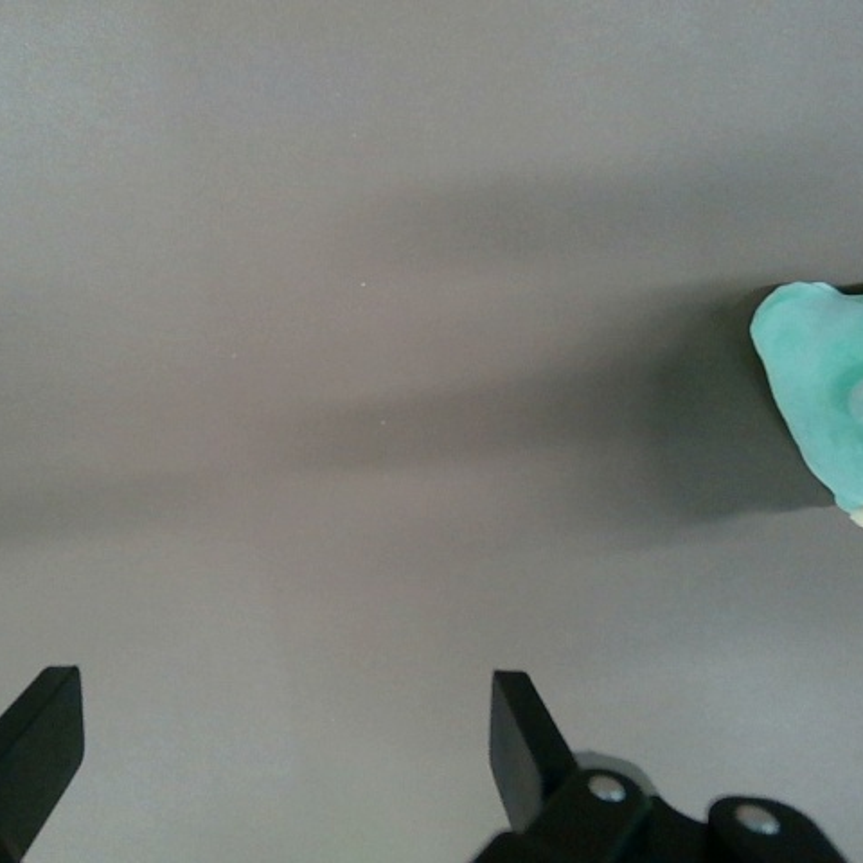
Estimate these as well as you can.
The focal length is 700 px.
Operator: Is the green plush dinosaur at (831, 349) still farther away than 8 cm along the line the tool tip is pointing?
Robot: yes
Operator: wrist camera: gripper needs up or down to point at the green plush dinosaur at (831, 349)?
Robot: up
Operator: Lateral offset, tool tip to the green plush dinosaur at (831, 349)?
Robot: right: 21.2 cm
